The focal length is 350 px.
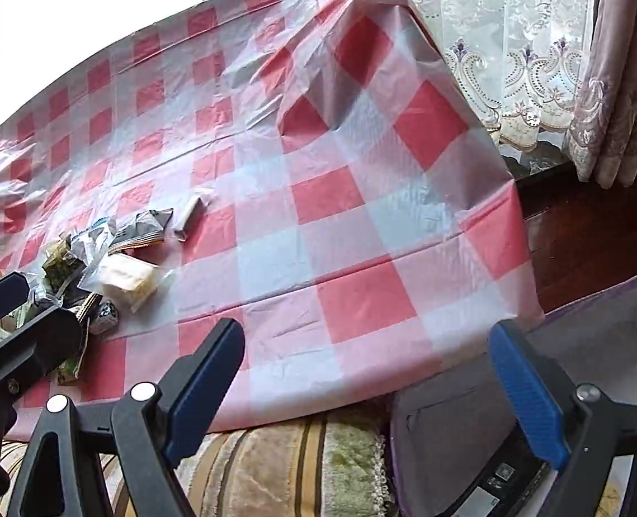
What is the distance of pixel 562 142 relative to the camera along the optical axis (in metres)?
0.92

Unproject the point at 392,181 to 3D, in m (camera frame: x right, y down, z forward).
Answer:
(0.062, -0.065, 0.281)

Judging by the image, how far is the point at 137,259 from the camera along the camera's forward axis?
0.909 feet

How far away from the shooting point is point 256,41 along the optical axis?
0.45 m

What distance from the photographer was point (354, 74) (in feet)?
0.99

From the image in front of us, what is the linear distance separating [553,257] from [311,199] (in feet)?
3.09

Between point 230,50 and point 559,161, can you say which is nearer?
point 230,50

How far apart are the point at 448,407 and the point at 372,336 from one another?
0.482 ft

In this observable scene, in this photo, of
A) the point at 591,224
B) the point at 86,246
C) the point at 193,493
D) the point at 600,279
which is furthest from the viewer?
the point at 591,224

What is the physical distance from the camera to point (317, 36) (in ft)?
1.05

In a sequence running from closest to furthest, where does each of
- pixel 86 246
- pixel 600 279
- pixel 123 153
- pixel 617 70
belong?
1. pixel 86 246
2. pixel 123 153
3. pixel 617 70
4. pixel 600 279

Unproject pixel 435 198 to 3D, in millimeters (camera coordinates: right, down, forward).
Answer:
(92, -47, 257)

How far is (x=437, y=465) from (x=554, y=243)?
0.95 metres

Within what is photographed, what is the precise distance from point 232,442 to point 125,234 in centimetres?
21.7

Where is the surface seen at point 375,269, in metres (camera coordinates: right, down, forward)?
(0.040, 0.008, 0.240)

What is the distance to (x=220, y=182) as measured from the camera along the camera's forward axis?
35.1 centimetres

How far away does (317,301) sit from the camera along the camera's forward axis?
9.28 inches

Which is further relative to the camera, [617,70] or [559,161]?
[559,161]

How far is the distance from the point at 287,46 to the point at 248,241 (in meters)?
0.27

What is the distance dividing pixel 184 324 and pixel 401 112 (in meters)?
0.25

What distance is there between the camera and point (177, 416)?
0.07 metres

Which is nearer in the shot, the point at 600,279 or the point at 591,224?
the point at 600,279

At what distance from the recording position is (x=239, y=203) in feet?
1.05
